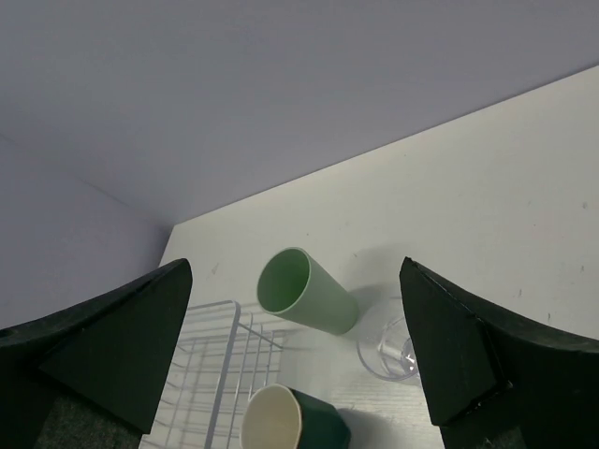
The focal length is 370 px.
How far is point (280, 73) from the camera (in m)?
0.556
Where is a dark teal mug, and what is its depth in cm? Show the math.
Location: (284, 418)
Edge pixels: (244, 416), (340, 416)
Apparent span = 340 - 244 = 96 px
Physical span ≈ 10.8 cm
Distance from the camera = focal length × physical span / apparent span = 370 × 10.8 / 96 = 41.6 cm
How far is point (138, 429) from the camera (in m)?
0.104
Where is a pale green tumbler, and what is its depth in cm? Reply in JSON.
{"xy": [309, 303], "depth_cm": 42.1}
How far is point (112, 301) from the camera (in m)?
0.097
